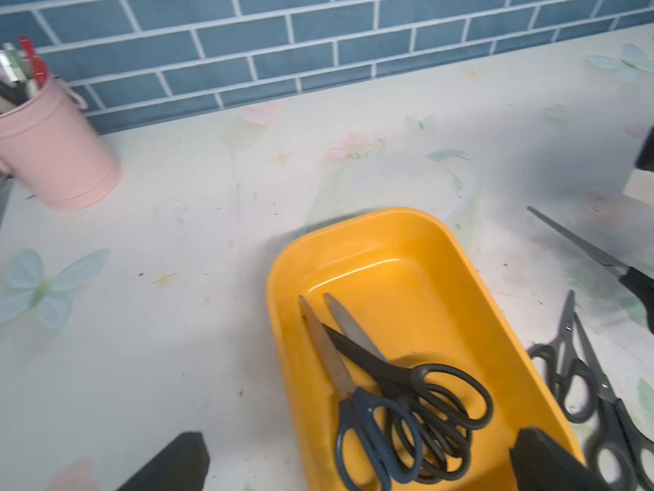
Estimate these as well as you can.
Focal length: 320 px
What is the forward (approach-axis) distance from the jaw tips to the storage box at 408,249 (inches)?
9.0

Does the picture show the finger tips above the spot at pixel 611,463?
yes

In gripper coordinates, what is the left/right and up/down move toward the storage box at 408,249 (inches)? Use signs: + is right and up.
[+2.0, -2.4]

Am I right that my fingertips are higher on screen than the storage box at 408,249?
no

